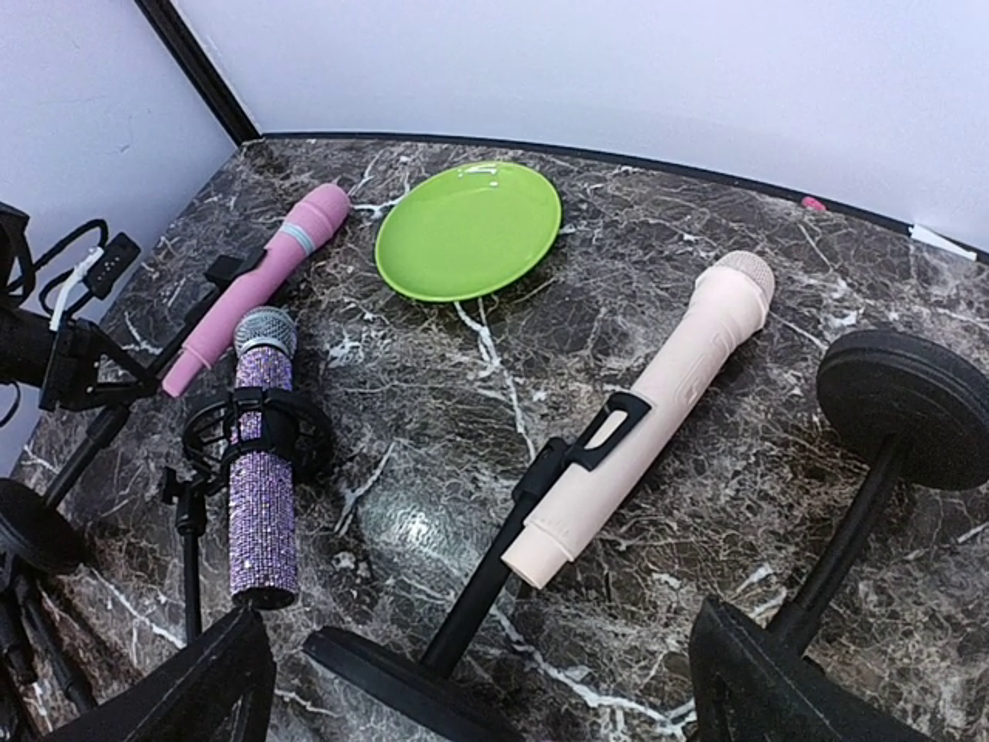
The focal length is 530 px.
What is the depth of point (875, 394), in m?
0.20
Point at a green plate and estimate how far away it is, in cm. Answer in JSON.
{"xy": [472, 228], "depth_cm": 41.1}
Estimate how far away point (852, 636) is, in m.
0.21
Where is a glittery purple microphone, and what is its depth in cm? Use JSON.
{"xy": [263, 509], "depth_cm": 26.4}
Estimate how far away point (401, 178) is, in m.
0.49
